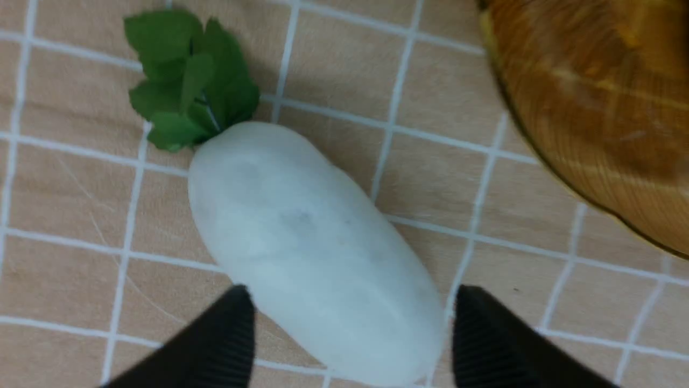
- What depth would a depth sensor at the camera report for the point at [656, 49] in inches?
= 8
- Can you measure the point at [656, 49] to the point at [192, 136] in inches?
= 8
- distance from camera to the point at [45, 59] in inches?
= 7
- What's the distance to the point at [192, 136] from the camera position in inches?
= 7
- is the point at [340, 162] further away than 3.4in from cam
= Yes.
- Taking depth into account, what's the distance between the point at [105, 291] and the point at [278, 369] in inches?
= 3
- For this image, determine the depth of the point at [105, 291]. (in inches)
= 8
